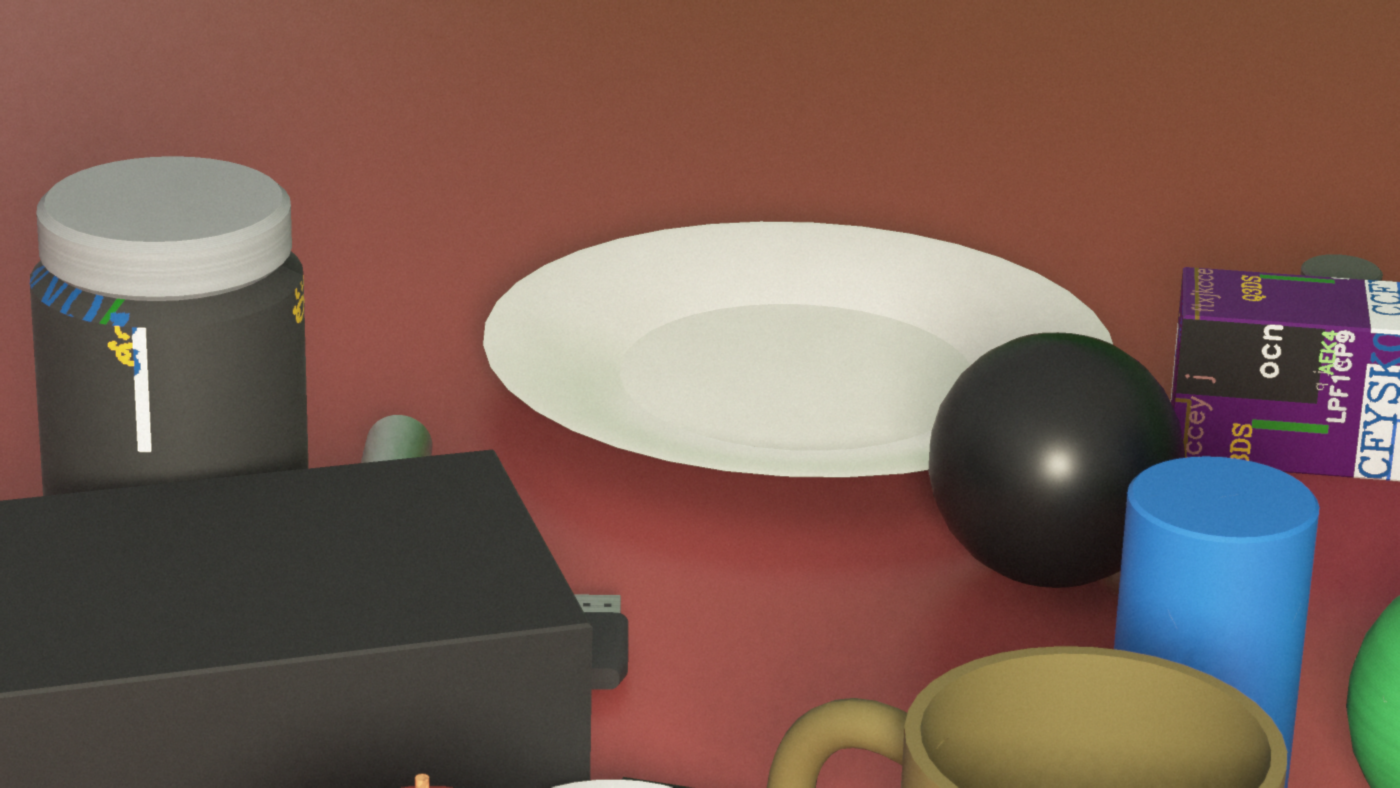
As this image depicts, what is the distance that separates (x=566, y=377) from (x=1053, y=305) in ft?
0.51

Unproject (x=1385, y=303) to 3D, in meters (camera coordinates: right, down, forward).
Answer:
(0.191, -0.025, 0.937)

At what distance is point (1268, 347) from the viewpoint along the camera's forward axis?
0.93 metres

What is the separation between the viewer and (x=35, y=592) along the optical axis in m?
0.74

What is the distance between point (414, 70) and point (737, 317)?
0.26m

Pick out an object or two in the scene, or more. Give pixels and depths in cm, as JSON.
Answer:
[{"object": "plate", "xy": [766, 342], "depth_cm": 100.5}, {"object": "ball", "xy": [1048, 455], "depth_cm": 83.6}]

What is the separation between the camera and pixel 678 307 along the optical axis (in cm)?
102.3

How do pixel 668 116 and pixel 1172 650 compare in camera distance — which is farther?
pixel 668 116

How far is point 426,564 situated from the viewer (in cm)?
75.9

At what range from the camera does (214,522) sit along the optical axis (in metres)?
0.78

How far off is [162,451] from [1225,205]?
0.45 m

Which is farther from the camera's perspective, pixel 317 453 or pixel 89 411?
pixel 317 453

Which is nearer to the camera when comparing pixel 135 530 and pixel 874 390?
pixel 135 530

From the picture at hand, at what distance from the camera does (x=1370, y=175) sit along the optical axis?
115.9 centimetres

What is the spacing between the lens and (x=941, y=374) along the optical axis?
987mm

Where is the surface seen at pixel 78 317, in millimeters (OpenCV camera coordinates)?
(-147, -18, 795)

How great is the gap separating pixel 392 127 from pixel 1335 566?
1.385 ft

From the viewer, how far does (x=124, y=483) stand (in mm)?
808
